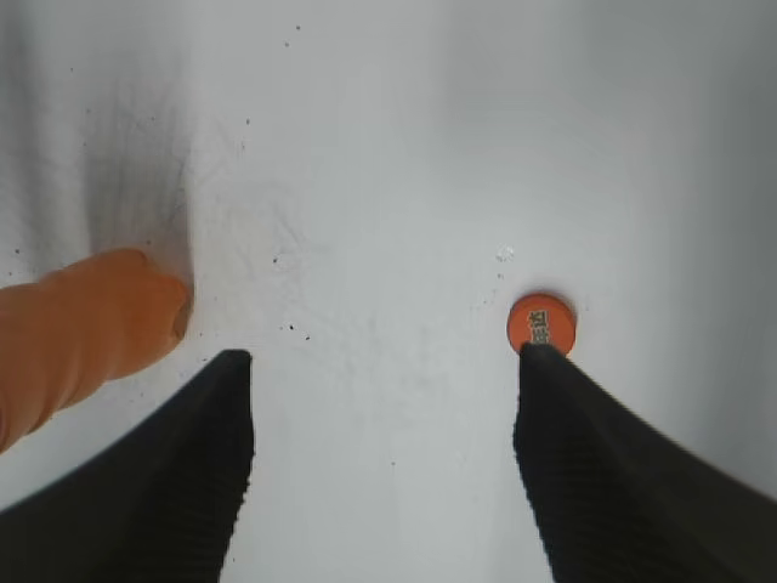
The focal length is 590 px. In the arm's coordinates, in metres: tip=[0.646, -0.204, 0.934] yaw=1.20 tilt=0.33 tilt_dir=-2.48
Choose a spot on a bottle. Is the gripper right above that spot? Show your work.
Bottle: pixel (74, 334)
Going straight down, the gripper lands at: (476, 240)
Gap right in the picture: about -0.152 m
Gap up in the picture: about -0.032 m
Picture right, in the arm's axes = (cos(yaw), sin(yaw)) = (cos(1.20), sin(1.20)) = (0.362, 0.932)
Picture up, in the arm's axes = (-sin(yaw), cos(yaw)) = (-0.932, 0.362)
Move = gap right * picture right + gap up * picture up = -0.152 * (0.362, 0.932) + (-0.032) * (-0.932, 0.362) = (-0.025, -0.153) m
Goal = tip + move = (0.646, -0.204) + (-0.025, -0.153) = (0.621, -0.357) m
Distance to move = sqrt((-0.025)^2 + (-0.153)^2) = 0.155 m
Lined up (within 0.02 m)? 0.155 >= 0.02, so no
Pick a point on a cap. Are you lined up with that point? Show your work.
Cap: pixel (542, 320)
Going straight down, the gripper lands at: (476, 240)
Gap right in the picture: about 0.030 m
Gap up in the picture: about -0.030 m
Picture right, in the arm's axes = (cos(yaw), sin(yaw)) = (cos(1.20), sin(1.20)) = (0.362, 0.932)
Picture up, in the arm's axes = (-sin(yaw), cos(yaw)) = (-0.932, 0.362)
Move = gap right * picture right + gap up * picture up = 0.030 * (0.362, 0.932) + (-0.030) * (-0.932, 0.362) = (0.039, 0.017) m
Goal = tip + move = (0.646, -0.204) + (0.039, 0.017) = (0.685, -0.187) m
Distance to move = sqrt(0.039^2 + 0.017^2) = 0.043 m
Lined up (within 0.02 m)? 0.043 >= 0.02, so no
